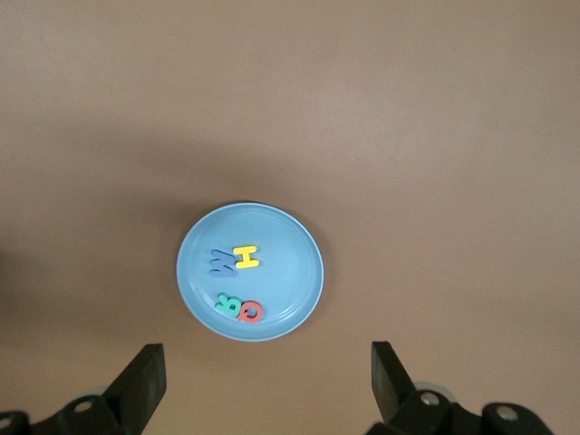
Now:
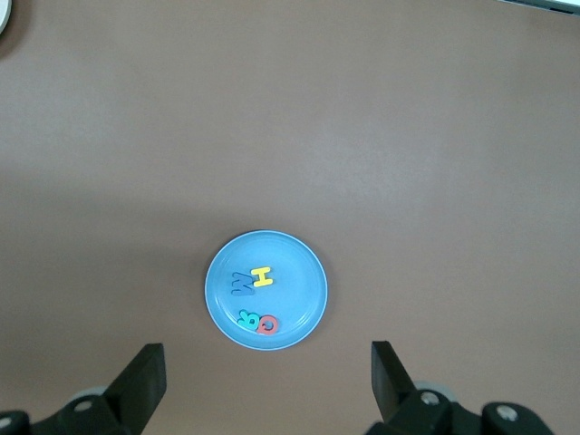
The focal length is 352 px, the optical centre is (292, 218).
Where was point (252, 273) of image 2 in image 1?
[234, 252]
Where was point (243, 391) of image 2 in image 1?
[220, 380]
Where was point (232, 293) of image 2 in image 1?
[210, 273]
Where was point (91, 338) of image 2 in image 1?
[45, 313]
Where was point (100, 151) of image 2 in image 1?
[45, 88]
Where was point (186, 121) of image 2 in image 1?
[156, 55]
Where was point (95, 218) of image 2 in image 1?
[43, 174]
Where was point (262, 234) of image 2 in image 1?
[248, 206]
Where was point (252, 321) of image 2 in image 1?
[232, 306]
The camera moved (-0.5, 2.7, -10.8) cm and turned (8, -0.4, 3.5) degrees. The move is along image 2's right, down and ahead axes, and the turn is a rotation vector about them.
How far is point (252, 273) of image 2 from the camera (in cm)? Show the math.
Match in image 1: (234, 252)
Lens distortion: small
Corrected for the turn = (234, 252) rotated by (-8, 0.4, -3.5) degrees = (239, 306)
Shift in y = 306 − 273 = 33 px
Pixels from centre = 306 − 218 = 88 px
Depth = (focal length × move down − pixels from centre × move ahead) ÷ shift = (352 × 2.7 − 88 × (-10.8)) ÷ 33 = (950.4 − (-950.4)) ÷ 33 = 1900.8 ÷ 33 = 57.6 cm
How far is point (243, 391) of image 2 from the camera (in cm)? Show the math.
Match in image 1: (220, 380)
Lens distortion: small
Corrected for the turn = (220, 380) rotated by (-8, 0.4, -3.5) degrees = (229, 448)
Shift in y = 448 − 391 = 57 px
Pixels from centre = 448 − 218 = 230 px
Depth = (focal length × move down − pixels from centre × move ahead) ÷ shift = (352 × 2.7 − 230 × (-10.8)) ÷ 57 = (950.4 − (-2484)) ÷ 57 = 3434.4 ÷ 57 = 60.3 cm
